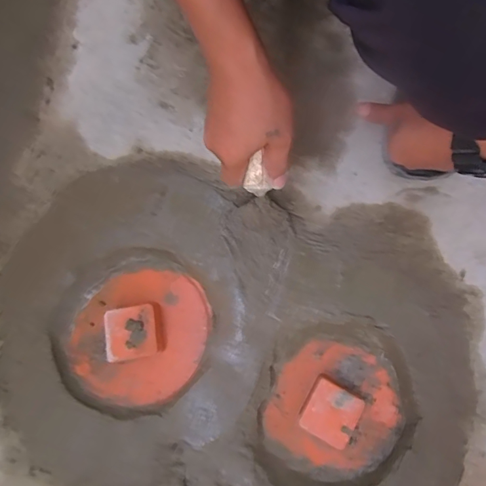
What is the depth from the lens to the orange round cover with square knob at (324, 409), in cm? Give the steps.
Edges: (263, 413), (401, 413)
Real size parallel to the image plane ≈ 15.6 cm
Size in the image = 401 − 263 = 138 px
Focal length ≈ 440 px
Distance from the camera = focal length × real size ÷ size in the image = 440 × 15.6 ÷ 138 = 49.7 cm
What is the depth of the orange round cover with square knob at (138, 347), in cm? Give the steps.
Edges: (67, 338), (207, 338)
Real size parallel to the image plane ≈ 16.2 cm
Size in the image = 207 − 67 = 140 px
Distance from the camera = focal length × real size ÷ size in the image = 440 × 16.2 ÷ 140 = 50.9 cm
